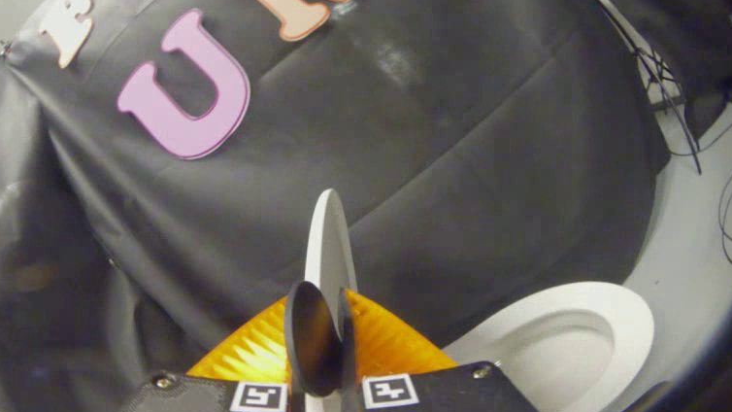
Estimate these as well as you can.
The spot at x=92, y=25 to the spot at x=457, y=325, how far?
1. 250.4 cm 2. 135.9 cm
2
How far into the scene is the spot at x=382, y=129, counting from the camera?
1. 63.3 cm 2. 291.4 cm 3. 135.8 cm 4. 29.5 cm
1
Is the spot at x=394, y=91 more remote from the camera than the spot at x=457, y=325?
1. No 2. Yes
1
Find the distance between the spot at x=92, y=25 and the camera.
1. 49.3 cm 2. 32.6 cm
1
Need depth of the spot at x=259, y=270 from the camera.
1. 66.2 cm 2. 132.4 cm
1
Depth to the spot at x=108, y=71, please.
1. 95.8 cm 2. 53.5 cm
2
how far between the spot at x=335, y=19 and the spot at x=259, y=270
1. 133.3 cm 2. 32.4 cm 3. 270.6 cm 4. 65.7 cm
4
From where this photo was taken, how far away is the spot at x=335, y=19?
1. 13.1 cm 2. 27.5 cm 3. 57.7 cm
3
